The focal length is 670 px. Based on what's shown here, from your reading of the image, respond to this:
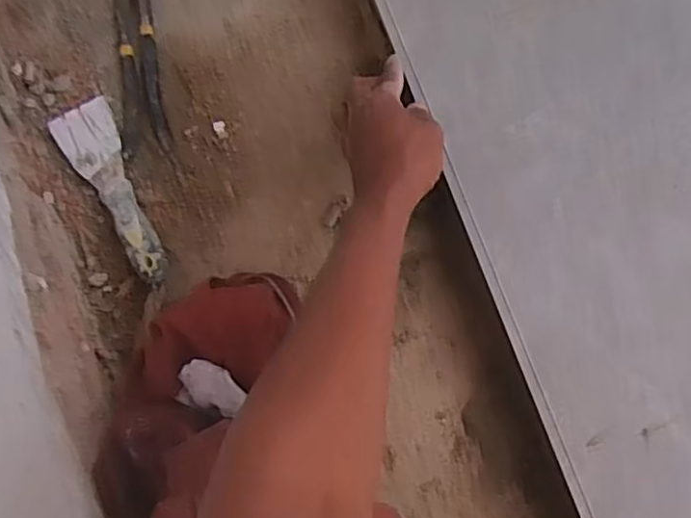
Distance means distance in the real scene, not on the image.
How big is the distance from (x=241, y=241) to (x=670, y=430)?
403mm

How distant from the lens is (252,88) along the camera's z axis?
0.65 meters

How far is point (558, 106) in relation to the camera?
1.835ft

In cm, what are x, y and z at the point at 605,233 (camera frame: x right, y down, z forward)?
(21.0, -2.0, 53.5)

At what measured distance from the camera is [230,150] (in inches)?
25.34

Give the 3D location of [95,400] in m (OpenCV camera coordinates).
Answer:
(-0.226, 0.128, 0.602)

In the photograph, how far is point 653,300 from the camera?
51.9 centimetres

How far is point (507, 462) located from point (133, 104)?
0.48m

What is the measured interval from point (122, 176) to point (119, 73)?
106 millimetres

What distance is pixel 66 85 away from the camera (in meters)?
0.68

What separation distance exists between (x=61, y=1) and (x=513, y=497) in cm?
64.7

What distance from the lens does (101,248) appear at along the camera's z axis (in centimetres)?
65.1

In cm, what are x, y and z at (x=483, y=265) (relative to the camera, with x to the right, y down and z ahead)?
(11.4, 0.6, 54.7)

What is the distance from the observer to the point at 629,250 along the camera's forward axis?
0.53m

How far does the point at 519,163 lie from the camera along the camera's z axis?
1.826 ft

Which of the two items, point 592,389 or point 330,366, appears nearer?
point 330,366

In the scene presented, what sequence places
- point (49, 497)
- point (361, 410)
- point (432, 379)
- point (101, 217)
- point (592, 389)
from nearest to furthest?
point (361, 410) < point (49, 497) < point (592, 389) < point (432, 379) < point (101, 217)

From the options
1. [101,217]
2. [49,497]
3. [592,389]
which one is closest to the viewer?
[49,497]

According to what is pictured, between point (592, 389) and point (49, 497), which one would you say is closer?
point (49, 497)

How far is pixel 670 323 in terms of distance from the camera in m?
0.52

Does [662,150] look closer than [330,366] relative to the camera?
No

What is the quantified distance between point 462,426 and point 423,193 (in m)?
0.22

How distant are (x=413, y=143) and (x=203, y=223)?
9.42 inches
